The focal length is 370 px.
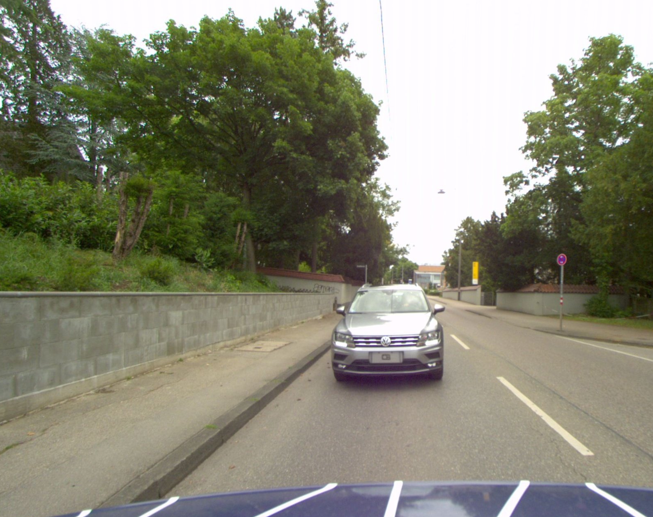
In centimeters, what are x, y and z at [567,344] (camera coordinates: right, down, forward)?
(747, 262, 1017)

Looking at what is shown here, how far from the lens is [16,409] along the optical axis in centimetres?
438

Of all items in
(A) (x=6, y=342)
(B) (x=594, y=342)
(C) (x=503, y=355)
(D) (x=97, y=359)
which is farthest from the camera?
(B) (x=594, y=342)

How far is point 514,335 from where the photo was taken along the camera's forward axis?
1243cm

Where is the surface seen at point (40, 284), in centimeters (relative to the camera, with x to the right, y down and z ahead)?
(-449, 48, 710)

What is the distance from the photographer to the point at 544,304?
68.4 feet

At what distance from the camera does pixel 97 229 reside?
10732 millimetres

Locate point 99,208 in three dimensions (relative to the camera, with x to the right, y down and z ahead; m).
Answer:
(-5.70, -1.21, 11.32)

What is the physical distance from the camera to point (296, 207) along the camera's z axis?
67.4ft

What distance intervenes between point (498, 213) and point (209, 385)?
2542 centimetres

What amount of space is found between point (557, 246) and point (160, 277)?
23.9 m

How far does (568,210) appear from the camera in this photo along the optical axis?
2293 centimetres

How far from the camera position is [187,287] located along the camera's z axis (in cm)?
1076

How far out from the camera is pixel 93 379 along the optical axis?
17.5ft

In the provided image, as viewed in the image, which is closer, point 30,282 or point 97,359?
point 97,359

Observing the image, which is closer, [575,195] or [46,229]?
[46,229]

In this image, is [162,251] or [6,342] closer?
[6,342]

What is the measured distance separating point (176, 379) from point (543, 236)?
27358 millimetres

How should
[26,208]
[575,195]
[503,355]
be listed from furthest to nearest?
1. [575,195]
2. [26,208]
3. [503,355]

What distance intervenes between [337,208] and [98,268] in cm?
1202

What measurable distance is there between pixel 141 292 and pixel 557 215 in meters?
22.5

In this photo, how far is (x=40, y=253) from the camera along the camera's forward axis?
8865 millimetres

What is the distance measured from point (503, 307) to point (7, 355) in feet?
97.6
